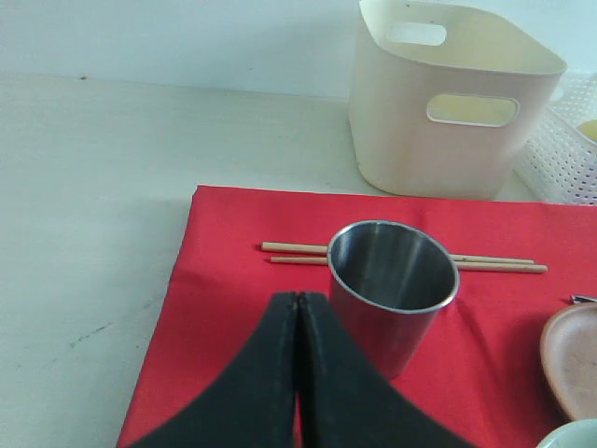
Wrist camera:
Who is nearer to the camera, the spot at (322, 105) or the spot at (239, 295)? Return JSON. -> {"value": "spot at (239, 295)"}
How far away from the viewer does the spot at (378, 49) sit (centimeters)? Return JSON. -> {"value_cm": 42.1}
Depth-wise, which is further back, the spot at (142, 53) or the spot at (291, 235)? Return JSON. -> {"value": "spot at (142, 53)"}
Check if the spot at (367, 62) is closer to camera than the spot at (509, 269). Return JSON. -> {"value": false}
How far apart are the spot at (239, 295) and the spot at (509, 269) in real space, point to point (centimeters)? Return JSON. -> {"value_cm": 22.3}
